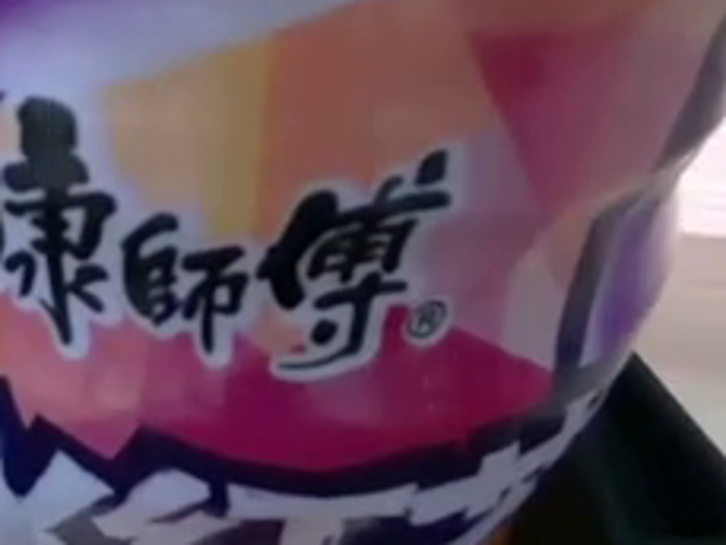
* **measured depth of the spot at pixel (194, 315) (millimetres):** 64
* **the spot at pixel (622, 131) distance from viewpoint (millimetres):** 66
* **lens-to-spot at pixel (683, 530) distance (millimetres):** 90
* **the spot at pixel (629, 121) camera distance (millimetres):** 66
* **depth of the spot at pixel (546, 185) (millimetres):** 66
* **the spot at pixel (229, 499) z distance from camera (millimetres):** 71
* **distance from camera to the spot at pixel (435, 296) (millimetres):** 68
